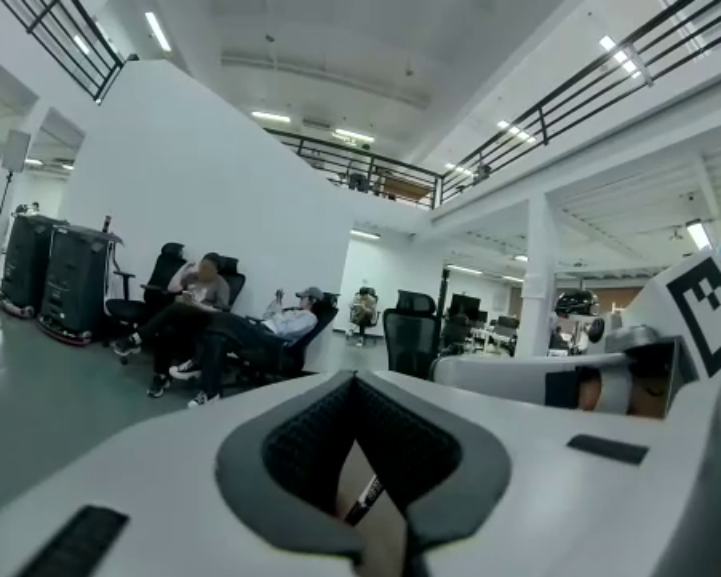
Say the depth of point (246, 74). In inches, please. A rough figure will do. 182 inches.
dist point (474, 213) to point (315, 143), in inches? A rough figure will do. Best guess: 126 inches.
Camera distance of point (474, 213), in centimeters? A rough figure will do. Its depth is about 333 centimeters.
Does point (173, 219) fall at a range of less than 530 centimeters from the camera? yes
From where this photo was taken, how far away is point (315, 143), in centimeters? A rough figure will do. Maybe 410 centimeters.
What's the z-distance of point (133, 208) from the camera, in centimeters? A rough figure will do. Point (133, 208) sits about 201 centimeters away.
